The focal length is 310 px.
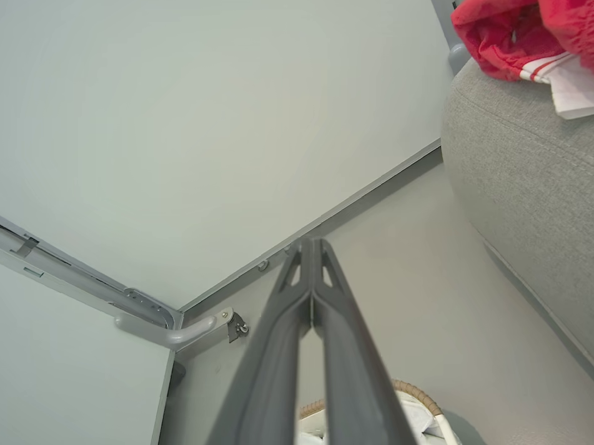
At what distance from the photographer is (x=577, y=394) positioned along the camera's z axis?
362 millimetres

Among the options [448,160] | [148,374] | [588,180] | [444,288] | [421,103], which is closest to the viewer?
[588,180]

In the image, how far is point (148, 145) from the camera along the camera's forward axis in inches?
24.36

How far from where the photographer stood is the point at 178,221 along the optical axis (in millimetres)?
741

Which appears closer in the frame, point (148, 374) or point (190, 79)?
point (190, 79)

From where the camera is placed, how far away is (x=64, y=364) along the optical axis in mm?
597

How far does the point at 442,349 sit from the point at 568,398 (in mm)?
166

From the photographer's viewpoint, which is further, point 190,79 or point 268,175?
point 268,175

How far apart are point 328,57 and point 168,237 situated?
551mm

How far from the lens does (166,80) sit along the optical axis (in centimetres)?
55.0

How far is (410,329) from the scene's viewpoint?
1.798 feet

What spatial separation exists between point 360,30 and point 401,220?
0.403 m

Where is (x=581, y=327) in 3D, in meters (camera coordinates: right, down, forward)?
(0.258, 0.095, 0.265)

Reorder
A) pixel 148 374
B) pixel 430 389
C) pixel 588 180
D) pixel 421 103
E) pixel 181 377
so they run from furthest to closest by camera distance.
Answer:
pixel 181 377, pixel 148 374, pixel 421 103, pixel 430 389, pixel 588 180

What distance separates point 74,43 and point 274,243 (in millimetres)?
572

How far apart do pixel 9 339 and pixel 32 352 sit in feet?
0.156

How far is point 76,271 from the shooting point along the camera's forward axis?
0.773 metres

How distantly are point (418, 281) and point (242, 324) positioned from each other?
45.0 centimetres

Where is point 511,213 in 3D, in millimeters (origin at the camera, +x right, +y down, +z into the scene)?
(202, -8, 283)

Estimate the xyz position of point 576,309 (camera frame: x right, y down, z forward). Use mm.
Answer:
(242, 75, 254)

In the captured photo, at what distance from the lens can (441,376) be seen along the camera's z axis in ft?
1.545

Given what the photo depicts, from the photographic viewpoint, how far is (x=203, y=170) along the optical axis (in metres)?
0.668

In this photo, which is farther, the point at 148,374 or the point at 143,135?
the point at 148,374
